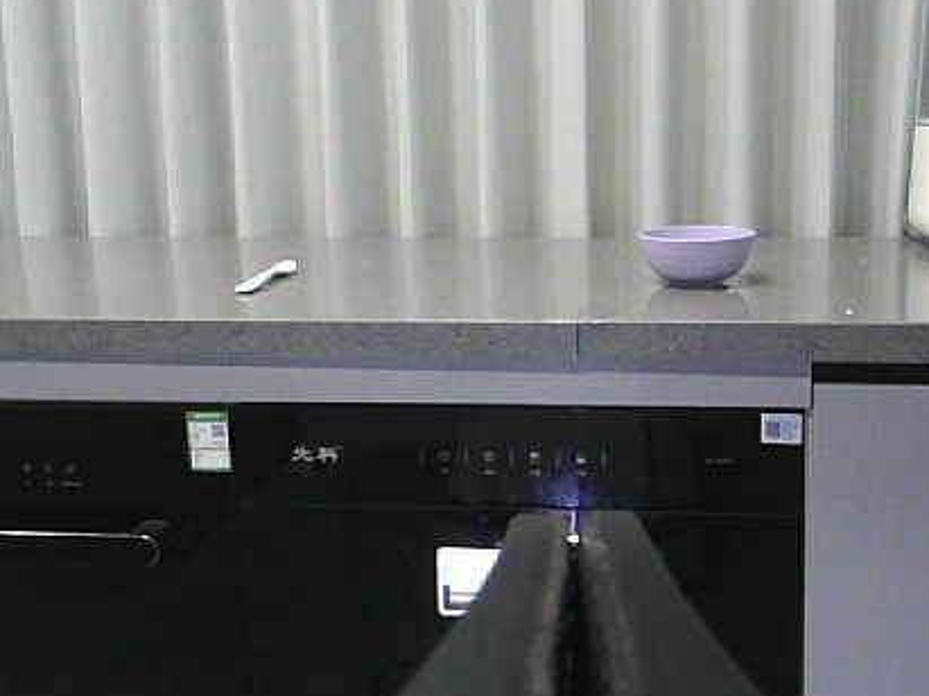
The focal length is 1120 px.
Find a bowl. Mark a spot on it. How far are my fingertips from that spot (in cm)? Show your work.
Where the fingertips would meet: at (578, 594), depth ≈ 12.0 cm
Bowl: at (686, 254), depth ≈ 121.0 cm
Ahead = object depth - fingertip depth = 121.0 - 12.0 = 109.0 cm
Right of the fingertips ≈ 11.7 cm
Down from the fingertips ≈ -9.6 cm
Distance = sqrt(ahead^2 + right^2 + down^2) = sqrt(109.0^2 + 11.7^2 + (-9.6)^2) = 110.0 cm
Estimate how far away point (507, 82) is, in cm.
169.2
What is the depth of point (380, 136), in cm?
176.2
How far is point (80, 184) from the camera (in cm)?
184.9
